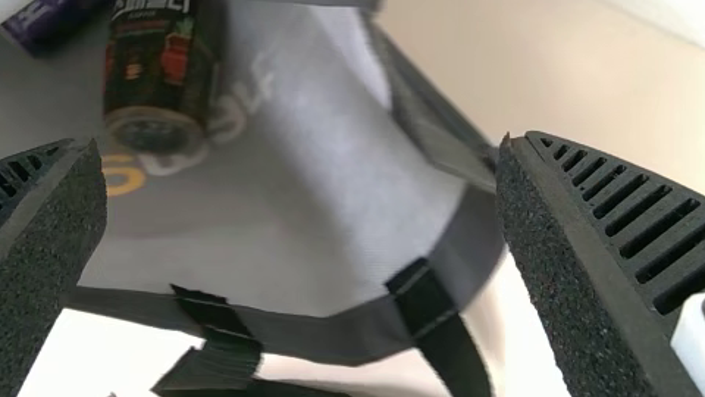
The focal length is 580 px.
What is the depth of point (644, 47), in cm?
35.1
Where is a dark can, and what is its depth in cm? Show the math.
Position in the image: (166, 27)
Edge pixels: (107, 55), (215, 77)
Apparent size = sqrt((215 - 107)^2 + (77 - 55)^2) = 110 px
Real size: about 6.8 cm
Distance = focal length * real size / apparent size = 580 * 6.8 / 110 = 35.9 cm
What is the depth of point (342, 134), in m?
0.355
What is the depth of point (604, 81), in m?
0.347
